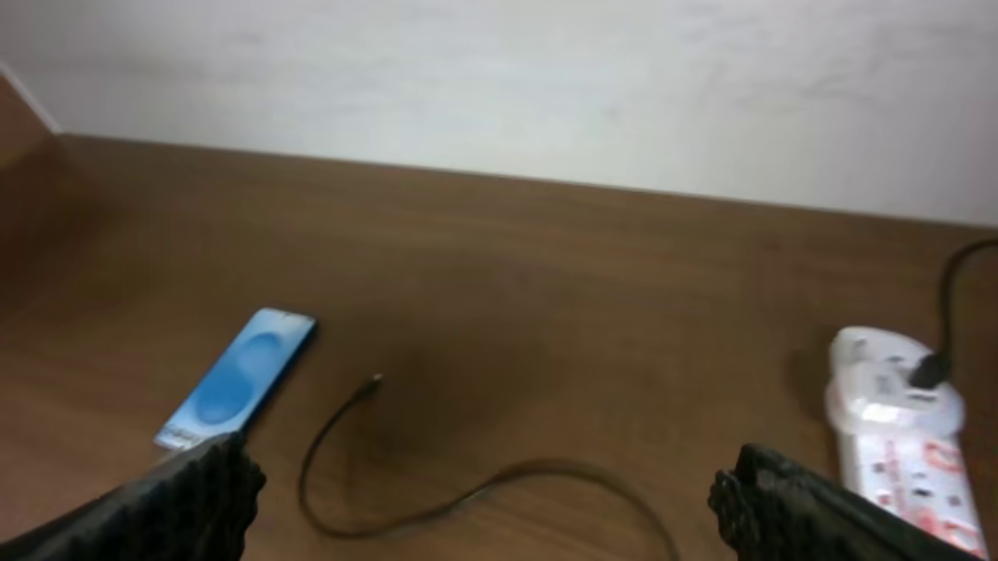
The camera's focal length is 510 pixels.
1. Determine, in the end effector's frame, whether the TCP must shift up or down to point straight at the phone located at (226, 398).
down
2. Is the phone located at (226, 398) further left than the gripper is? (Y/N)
Y.
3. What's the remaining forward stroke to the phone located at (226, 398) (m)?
0.296
